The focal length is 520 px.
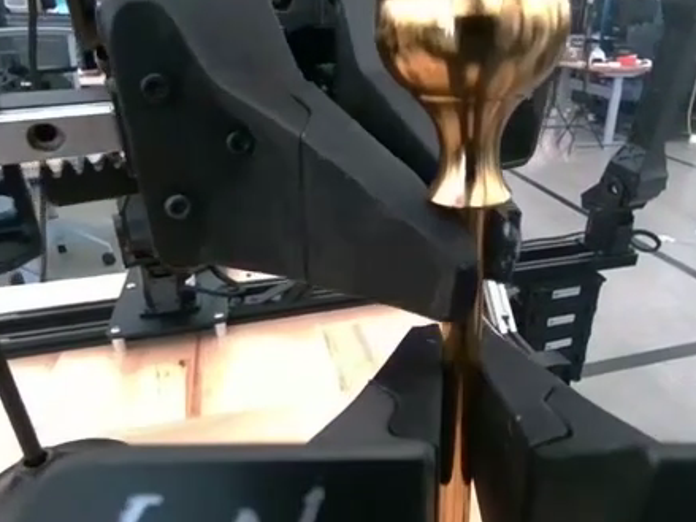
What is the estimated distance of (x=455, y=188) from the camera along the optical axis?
0.256ft

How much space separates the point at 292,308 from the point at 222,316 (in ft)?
0.266

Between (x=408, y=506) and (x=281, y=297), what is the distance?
23.72 inches

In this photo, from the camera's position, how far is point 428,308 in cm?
8.0

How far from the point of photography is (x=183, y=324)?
1.958ft

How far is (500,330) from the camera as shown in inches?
22.74

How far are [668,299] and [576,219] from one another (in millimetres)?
940

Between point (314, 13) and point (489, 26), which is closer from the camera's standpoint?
point (489, 26)

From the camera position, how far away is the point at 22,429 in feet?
0.659

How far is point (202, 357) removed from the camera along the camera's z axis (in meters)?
0.567

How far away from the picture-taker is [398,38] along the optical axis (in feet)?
0.245

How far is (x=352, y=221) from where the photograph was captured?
0.270ft

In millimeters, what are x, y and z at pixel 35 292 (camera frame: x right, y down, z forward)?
(-395, 40, 699)

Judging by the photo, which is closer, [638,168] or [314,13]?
[314,13]

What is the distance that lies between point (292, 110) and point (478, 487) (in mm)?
72

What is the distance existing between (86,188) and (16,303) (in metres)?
0.649

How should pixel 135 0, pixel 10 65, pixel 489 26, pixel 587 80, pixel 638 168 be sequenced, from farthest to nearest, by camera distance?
1. pixel 587 80
2. pixel 10 65
3. pixel 638 168
4. pixel 135 0
5. pixel 489 26

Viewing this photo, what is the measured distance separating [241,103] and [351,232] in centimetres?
2.9

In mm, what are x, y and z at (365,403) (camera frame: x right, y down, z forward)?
(3, 19, 69)

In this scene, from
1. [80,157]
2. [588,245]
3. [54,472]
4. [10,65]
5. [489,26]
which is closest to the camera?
[54,472]

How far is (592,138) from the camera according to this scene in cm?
467.5

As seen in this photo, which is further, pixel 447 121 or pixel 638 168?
pixel 638 168

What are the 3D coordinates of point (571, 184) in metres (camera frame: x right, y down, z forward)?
(1.644, -0.559, 3.609)
